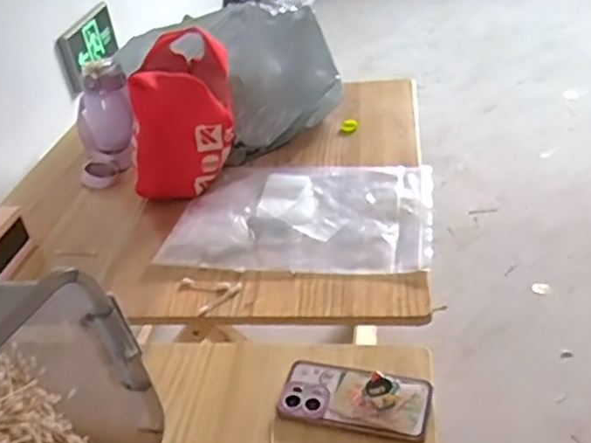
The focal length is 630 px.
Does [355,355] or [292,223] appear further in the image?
[292,223]

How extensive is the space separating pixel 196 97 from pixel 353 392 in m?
0.54

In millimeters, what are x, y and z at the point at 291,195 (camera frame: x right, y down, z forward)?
(-7, -44, 1065)

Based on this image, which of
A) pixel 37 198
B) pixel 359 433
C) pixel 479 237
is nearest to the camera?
pixel 359 433

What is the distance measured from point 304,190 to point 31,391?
0.55 m

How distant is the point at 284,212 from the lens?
1.03 m

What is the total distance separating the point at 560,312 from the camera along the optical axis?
1.56 metres

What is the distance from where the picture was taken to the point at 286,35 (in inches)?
50.09

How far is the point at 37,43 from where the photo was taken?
1.58 meters

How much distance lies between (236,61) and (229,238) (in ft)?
1.60

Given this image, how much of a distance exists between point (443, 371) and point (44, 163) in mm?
961

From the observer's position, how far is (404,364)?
2.436 ft

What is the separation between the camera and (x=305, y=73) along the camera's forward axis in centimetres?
127.2

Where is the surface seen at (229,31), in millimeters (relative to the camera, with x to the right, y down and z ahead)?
(-136, -389, 1296)

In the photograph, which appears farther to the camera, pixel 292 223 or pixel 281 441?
pixel 292 223

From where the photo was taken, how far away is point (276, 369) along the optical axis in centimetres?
76.1

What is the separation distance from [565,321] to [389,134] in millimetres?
692

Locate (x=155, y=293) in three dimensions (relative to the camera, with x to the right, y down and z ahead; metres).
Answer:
(-0.202, 0.103, 0.916)

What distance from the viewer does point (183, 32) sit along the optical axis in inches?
45.51

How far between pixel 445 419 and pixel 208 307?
0.68 meters

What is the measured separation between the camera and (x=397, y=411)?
674 millimetres

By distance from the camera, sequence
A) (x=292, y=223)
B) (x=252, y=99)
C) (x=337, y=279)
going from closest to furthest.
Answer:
(x=337, y=279), (x=292, y=223), (x=252, y=99)
